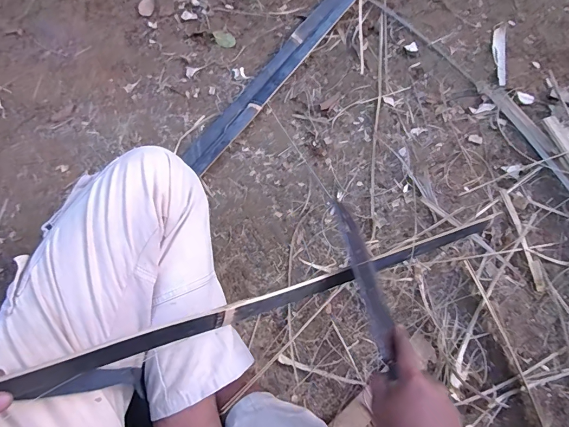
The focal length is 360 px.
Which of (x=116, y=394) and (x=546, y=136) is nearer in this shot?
(x=116, y=394)

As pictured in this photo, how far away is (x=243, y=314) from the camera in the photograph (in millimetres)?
417

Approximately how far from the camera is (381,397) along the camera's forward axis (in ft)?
1.304

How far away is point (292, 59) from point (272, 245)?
0.424 meters

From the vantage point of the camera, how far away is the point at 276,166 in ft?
2.428

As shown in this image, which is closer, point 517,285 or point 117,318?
point 117,318

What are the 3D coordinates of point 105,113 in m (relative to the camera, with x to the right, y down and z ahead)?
(-0.392, -0.220, 0.795)

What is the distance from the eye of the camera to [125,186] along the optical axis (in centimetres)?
43.5

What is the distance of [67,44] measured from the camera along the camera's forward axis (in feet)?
2.800

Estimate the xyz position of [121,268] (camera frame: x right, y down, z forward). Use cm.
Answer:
(-18.9, 6.4, 42.1)

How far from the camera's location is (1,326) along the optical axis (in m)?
0.393

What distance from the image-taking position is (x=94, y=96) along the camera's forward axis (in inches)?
31.62

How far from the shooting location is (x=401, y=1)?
35.11 inches

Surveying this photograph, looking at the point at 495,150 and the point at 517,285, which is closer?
the point at 517,285

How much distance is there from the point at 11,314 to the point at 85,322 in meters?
0.079

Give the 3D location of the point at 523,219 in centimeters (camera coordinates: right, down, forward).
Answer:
(46.4, 1.2, 70.3)

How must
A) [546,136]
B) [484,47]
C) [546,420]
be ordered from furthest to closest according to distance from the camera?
[484,47], [546,136], [546,420]

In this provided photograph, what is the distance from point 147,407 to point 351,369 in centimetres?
32.6

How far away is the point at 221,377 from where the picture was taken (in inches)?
18.22

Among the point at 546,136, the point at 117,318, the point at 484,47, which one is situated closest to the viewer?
the point at 117,318

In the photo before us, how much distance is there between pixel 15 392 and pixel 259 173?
51.7cm

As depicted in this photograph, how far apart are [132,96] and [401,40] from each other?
630 mm

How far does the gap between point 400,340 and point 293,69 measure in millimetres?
612
